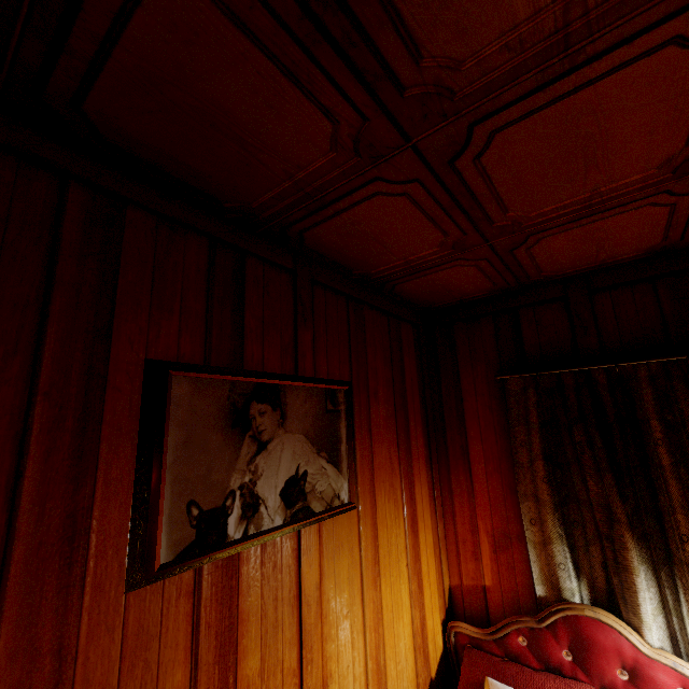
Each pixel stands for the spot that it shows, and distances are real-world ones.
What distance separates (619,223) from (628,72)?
0.91 metres

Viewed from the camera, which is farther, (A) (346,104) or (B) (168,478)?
(B) (168,478)

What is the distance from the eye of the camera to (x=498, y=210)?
1.46 meters

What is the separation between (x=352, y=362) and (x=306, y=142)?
3.78 ft

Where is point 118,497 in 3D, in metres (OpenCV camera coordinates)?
(-0.63, 0.43, 0.96)

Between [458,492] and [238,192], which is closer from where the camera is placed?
[238,192]

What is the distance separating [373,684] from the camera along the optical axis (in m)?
1.63

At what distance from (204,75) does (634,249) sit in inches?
85.8

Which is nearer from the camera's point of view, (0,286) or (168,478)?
(0,286)

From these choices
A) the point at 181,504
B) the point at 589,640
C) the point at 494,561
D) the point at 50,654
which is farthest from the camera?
the point at 494,561

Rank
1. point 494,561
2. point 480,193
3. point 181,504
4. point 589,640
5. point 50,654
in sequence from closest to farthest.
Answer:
point 50,654 < point 181,504 < point 480,193 < point 589,640 < point 494,561

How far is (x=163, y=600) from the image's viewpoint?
3.28 feet

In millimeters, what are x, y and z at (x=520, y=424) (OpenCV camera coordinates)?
(1114, 507, 2180)

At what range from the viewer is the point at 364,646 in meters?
1.62

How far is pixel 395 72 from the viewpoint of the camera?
87 cm

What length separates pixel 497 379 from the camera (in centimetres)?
234

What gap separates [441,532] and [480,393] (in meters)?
1.02

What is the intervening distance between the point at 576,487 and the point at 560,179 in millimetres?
1706

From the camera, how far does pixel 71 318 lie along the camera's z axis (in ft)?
3.10

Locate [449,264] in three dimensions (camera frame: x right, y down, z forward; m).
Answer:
(0.59, -0.45, 1.95)

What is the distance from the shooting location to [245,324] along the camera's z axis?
1408mm

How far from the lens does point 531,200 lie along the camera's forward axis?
1.41 meters

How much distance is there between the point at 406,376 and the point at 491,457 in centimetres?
79
